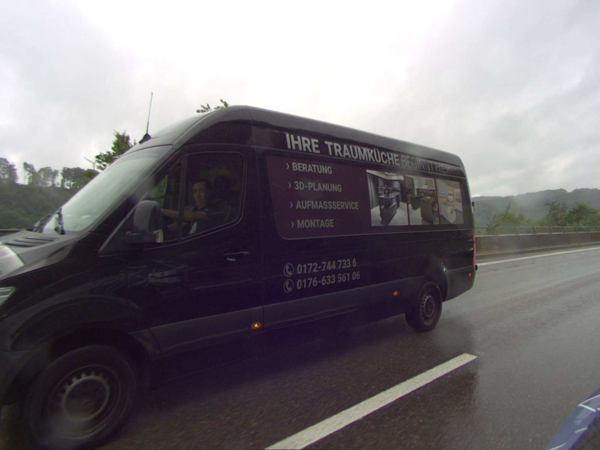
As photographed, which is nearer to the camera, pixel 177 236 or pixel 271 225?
pixel 177 236

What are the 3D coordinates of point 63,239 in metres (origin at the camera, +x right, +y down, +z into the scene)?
(-1.74, 0.10, 2.71)

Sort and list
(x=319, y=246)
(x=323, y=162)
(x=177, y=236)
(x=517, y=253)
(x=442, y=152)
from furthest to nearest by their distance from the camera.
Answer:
(x=517, y=253), (x=442, y=152), (x=323, y=162), (x=319, y=246), (x=177, y=236)

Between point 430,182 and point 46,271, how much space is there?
15.2 feet

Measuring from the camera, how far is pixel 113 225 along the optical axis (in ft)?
8.64

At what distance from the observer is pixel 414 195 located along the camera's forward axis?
4938mm

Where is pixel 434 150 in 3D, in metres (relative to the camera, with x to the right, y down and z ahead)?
(1.96, -1.05, 5.48)

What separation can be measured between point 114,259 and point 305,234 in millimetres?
1753

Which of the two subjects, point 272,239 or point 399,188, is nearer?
point 272,239

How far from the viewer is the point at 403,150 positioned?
15.9ft

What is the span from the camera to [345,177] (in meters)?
4.14

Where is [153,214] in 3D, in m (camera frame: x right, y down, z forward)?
(-1.09, -0.08, 2.77)

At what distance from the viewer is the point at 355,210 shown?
166 inches

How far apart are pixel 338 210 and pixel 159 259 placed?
2.04 metres

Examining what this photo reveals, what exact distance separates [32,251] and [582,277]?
1225 cm

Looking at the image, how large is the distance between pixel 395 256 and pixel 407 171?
3.77 ft

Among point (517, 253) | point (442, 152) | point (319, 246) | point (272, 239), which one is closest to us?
point (272, 239)

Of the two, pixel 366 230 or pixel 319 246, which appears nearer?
pixel 319 246

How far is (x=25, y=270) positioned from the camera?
97.7 inches

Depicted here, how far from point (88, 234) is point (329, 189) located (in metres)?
2.28

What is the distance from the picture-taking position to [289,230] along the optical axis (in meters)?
3.47

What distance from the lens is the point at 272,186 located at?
3445 mm

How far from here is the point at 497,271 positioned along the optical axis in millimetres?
11156
